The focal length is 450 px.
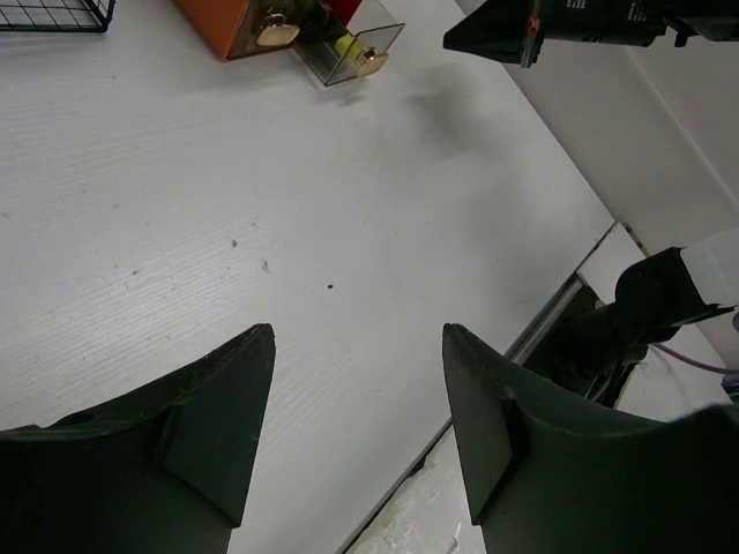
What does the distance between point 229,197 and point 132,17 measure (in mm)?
172

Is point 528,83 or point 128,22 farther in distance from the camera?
point 528,83

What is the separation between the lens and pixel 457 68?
61.8 centimetres

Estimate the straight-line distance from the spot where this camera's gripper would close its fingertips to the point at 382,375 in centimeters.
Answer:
20.7

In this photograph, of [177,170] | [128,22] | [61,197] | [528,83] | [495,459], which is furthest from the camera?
[528,83]

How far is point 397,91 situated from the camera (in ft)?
1.699

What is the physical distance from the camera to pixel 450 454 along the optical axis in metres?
0.351

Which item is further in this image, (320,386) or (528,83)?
(528,83)

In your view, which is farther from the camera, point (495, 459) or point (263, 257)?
point (263, 257)

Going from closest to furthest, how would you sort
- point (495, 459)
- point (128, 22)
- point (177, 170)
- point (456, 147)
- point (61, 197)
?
1. point (495, 459)
2. point (61, 197)
3. point (177, 170)
4. point (128, 22)
5. point (456, 147)

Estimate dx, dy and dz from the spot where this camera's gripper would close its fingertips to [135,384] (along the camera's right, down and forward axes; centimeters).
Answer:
(-13.0, 4.2, 10.7)

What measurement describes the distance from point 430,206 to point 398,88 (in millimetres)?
161

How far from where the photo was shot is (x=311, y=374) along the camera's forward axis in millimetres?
317

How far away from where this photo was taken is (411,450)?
336mm

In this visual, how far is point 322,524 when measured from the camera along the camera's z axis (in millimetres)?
280

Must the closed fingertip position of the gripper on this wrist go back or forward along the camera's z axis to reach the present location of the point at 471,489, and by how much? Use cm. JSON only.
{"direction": "back", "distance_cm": 4.4}

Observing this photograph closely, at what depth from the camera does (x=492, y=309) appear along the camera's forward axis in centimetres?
45.1

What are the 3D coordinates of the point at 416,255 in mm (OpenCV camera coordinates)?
(41, -26, 423)

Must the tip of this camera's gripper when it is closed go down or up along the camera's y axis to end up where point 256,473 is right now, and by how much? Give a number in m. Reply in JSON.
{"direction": "down", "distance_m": 0.099}

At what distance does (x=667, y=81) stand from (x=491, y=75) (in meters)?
0.231

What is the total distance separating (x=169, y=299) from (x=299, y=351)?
93 millimetres

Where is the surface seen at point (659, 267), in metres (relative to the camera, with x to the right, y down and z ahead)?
(0.252, -0.015, 0.393)

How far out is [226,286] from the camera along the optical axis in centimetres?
31.0

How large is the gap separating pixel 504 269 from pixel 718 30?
27.2cm

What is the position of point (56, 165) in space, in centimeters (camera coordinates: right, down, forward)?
(-19.9, -7.4, 28.1)

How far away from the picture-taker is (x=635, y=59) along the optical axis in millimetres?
601

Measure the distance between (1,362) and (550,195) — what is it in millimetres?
598
